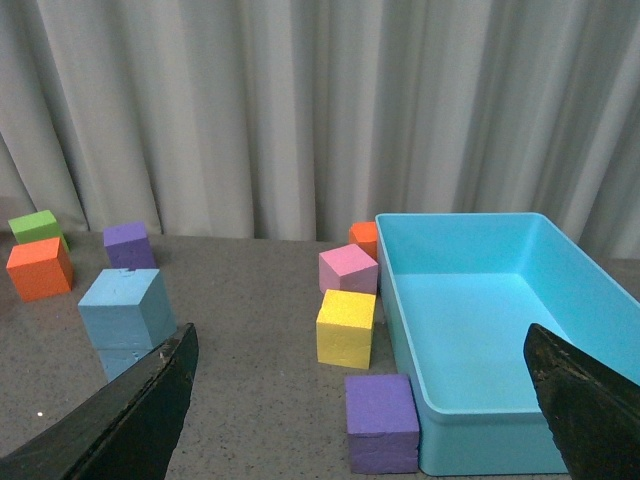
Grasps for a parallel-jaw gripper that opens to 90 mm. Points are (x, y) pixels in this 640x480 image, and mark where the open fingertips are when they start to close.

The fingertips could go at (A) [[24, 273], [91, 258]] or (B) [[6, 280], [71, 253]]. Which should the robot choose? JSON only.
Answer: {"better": "B", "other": "finger_hits_object"}

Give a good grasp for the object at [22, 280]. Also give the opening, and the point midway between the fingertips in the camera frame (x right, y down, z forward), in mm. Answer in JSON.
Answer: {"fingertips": [[7, 284], [73, 255]], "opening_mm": 90, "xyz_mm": [-403, 36, 571]}

